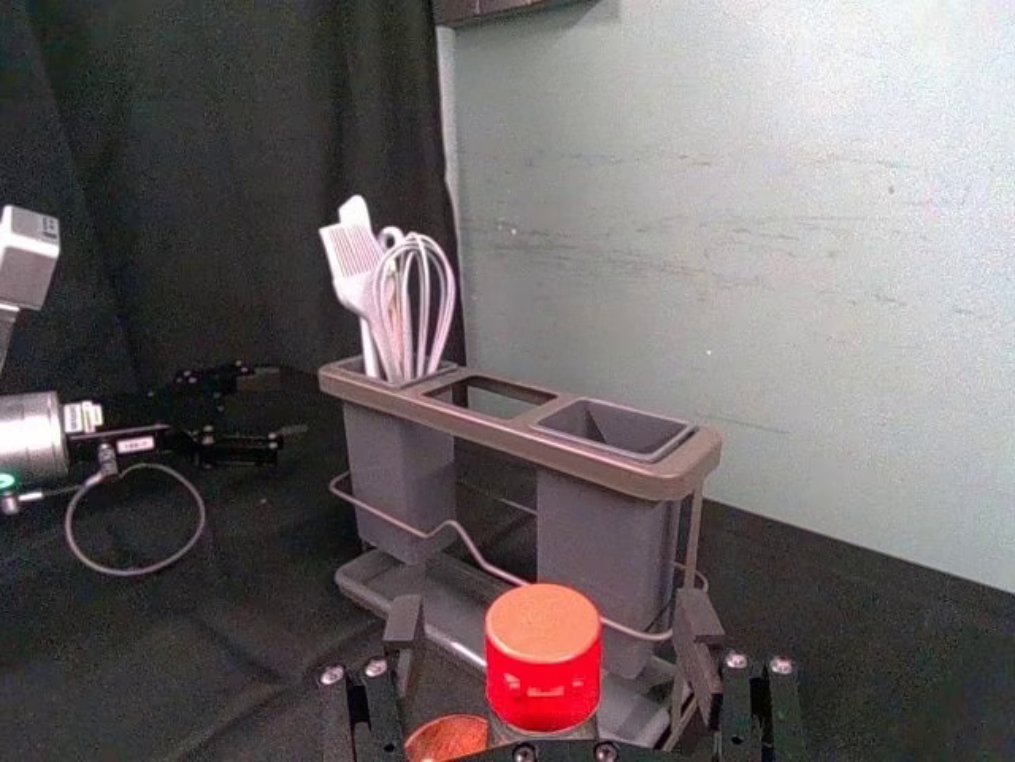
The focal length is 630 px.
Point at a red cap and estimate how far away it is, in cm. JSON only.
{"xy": [543, 654], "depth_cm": 14.2}
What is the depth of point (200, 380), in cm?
47.4
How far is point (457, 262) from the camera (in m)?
1.016
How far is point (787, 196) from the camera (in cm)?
71.0
